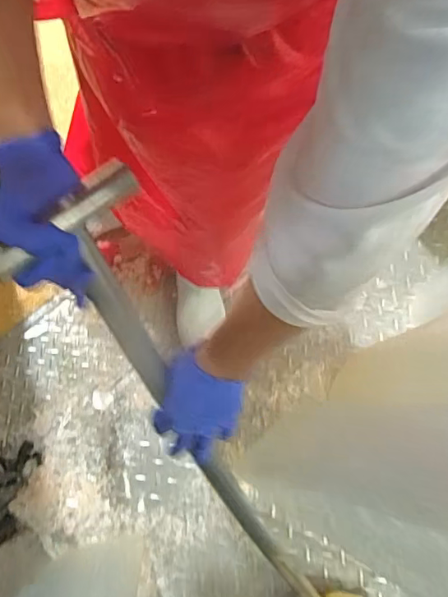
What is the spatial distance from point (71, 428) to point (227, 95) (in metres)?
0.926

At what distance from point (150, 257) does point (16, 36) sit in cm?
88.7

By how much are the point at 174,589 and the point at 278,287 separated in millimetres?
946

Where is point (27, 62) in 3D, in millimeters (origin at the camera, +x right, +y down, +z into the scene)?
(-166, -200, 399)

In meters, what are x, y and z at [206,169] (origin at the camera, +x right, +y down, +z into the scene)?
(-0.023, -0.160, 0.616)

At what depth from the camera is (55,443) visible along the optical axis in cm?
116.1

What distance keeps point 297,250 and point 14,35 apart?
28.8 centimetres

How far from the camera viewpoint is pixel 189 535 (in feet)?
3.675

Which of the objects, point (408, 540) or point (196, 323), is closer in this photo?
point (408, 540)

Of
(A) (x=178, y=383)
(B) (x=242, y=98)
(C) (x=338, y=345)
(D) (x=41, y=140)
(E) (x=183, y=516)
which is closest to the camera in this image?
(D) (x=41, y=140)

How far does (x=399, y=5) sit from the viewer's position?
200mm

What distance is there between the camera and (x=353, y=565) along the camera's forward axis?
1136 millimetres

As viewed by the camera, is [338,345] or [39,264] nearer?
[39,264]

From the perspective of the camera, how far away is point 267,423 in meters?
1.208

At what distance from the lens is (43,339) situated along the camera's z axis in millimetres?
1236

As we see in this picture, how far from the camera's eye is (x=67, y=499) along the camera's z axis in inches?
44.06

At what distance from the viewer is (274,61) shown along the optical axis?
44.9 cm

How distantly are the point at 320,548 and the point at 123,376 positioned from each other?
22.32 inches

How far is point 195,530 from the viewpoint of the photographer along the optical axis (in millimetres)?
1123

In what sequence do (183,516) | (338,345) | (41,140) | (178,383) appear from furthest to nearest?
1. (338,345)
2. (183,516)
3. (178,383)
4. (41,140)

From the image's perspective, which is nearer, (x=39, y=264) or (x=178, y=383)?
(x=39, y=264)

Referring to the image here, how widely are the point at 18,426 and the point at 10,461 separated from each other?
79 millimetres

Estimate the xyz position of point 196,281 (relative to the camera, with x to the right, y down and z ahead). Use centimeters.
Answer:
(-6.4, -4.0, 110.7)
